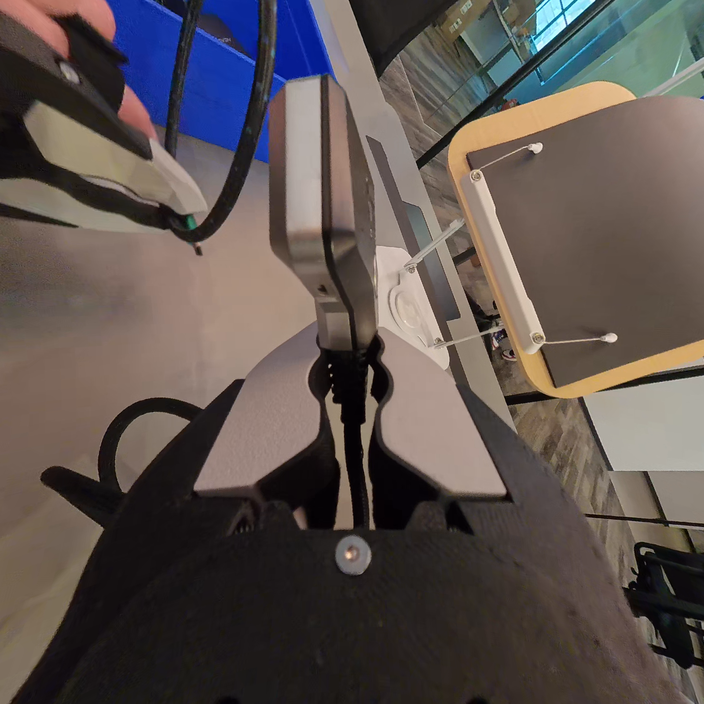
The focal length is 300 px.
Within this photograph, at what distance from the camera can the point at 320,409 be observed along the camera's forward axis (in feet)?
0.269

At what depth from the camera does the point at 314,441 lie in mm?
72

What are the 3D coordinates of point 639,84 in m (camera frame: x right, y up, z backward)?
(3.748, 3.485, -3.849)

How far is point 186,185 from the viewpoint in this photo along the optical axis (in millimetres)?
171

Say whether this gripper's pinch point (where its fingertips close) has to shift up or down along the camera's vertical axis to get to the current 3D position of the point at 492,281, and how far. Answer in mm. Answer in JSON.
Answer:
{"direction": "up", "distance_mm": 70}

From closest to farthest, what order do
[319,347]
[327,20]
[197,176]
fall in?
[319,347] < [197,176] < [327,20]

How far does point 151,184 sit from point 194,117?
18.8cm

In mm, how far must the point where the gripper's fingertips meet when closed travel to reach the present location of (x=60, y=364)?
195

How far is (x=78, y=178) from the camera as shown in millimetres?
154

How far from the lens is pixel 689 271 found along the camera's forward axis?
0.333 m

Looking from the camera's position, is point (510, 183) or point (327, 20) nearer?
point (510, 183)

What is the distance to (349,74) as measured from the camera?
1.968ft

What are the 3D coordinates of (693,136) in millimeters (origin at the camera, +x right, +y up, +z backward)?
(411, 259, -355)

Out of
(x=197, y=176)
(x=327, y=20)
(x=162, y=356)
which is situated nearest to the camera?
(x=162, y=356)

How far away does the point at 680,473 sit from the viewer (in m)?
3.971

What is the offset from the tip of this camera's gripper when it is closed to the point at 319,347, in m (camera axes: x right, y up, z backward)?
(-0.012, -0.009, 0.035)

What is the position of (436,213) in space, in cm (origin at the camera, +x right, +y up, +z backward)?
(71.3, 117.1, -249.3)

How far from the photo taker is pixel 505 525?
0.057 meters

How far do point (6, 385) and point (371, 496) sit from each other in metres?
0.308

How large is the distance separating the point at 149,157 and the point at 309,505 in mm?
278

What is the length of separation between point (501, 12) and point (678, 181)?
668.5 centimetres

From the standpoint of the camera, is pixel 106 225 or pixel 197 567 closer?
pixel 197 567

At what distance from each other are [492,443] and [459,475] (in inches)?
0.54

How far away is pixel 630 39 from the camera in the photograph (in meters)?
3.790

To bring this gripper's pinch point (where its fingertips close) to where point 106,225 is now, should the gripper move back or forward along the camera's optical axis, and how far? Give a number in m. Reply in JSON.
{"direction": "forward", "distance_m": 0.032}

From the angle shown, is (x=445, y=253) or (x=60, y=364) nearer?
(x=60, y=364)

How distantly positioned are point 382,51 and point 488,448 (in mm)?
1289
